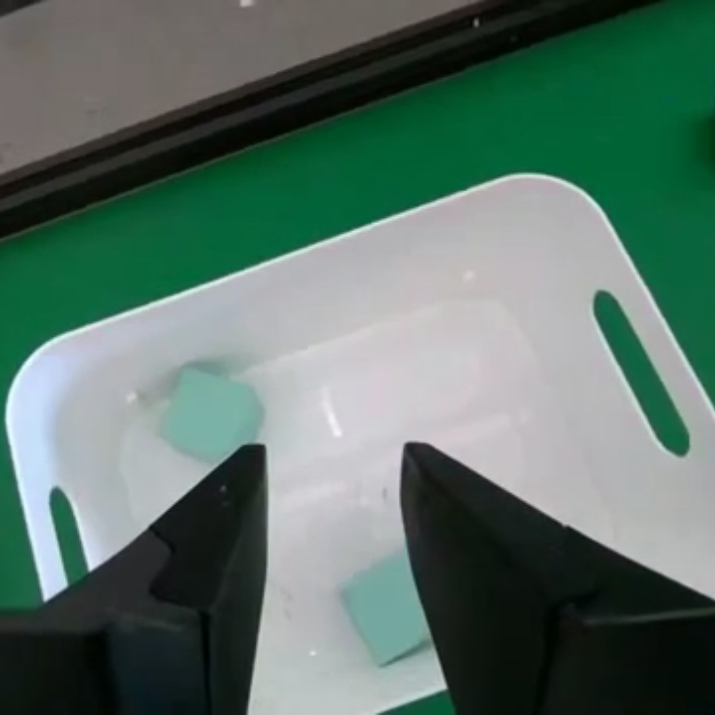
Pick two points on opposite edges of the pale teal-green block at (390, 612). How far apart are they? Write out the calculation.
Physical span ~ 3.3 cm
Edges: (370, 567), (408, 652)
Span in the image = sqrt((408 - 370)**2 + (652 - 567)**2) = 93 px
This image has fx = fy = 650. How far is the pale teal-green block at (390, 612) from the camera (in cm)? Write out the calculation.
Distance = focal length * physical span / span in the image = 650 * 3.3 / 93 = 23.1 cm
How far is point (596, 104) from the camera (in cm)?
30.2
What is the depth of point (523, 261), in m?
0.250
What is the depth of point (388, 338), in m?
0.281
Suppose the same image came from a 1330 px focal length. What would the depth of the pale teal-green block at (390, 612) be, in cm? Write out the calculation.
Distance = focal length * physical span / span in the image = 1330 * 3.3 / 93 = 47.2 cm
